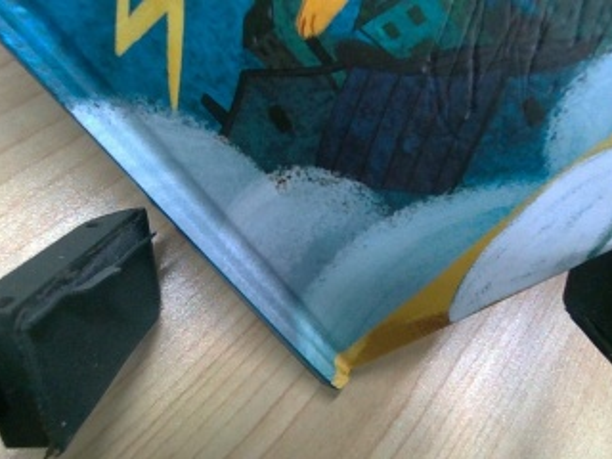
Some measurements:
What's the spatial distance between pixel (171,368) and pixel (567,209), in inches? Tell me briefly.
Going straight from pixel (171,368) to pixel (567,209) covers 3.4 inches.
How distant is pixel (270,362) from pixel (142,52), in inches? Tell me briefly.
Straight-line distance, pixel (142,52) to pixel (270,362): 2.8 inches.
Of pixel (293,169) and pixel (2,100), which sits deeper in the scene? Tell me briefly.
Comparing pixel (2,100) and pixel (293,169), the more distant object is pixel (2,100).
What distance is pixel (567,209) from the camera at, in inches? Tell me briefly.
Pixel (567,209) sits 2.8 inches from the camera.
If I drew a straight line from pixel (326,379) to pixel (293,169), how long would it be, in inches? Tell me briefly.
The distance from pixel (326,379) to pixel (293,169) is 1.9 inches.
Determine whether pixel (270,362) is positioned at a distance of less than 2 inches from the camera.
nope
